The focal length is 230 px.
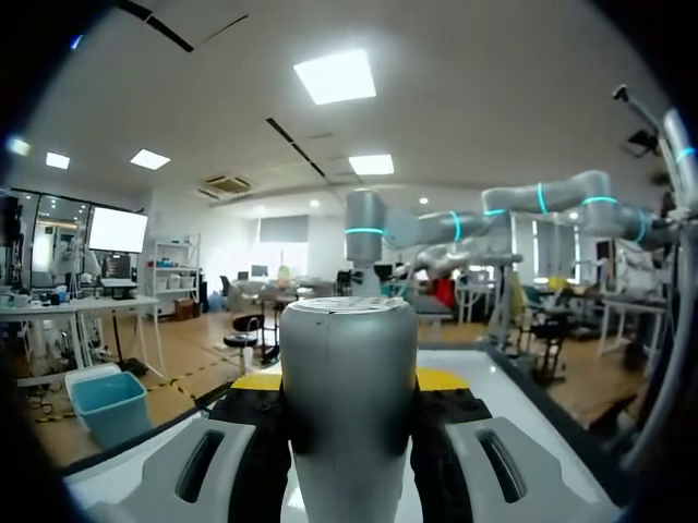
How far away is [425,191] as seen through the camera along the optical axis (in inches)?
155.61

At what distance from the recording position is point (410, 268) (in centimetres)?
175.8

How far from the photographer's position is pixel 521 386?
36.7cm

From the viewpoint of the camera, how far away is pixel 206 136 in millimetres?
2078

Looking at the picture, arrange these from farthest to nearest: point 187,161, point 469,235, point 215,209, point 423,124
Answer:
point 215,209 > point 187,161 > point 423,124 > point 469,235

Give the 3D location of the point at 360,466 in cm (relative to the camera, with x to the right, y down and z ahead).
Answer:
(0.2, 7.5, 6.4)

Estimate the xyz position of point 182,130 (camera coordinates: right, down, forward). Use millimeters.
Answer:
(-2055, -1673, 1796)

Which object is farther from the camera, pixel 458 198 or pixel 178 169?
pixel 458 198

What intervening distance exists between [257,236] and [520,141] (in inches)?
220.71

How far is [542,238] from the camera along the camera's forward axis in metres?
3.529

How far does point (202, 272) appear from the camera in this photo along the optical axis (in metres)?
4.215

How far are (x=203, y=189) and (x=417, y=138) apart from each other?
3966mm

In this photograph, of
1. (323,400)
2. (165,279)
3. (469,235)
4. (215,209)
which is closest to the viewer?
(323,400)

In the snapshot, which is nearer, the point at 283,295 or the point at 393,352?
the point at 393,352

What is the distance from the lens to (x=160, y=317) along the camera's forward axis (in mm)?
3114

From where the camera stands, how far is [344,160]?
3163 millimetres

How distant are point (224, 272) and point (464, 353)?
539.9 centimetres

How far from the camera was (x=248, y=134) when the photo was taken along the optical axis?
2.250 meters

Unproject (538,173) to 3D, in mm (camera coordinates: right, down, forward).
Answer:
(2952, -1548, 2598)

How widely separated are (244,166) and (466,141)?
3205 mm

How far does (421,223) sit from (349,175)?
3417 millimetres

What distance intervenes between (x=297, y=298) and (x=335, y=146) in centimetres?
201.4

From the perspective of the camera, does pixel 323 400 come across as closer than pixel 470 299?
Yes
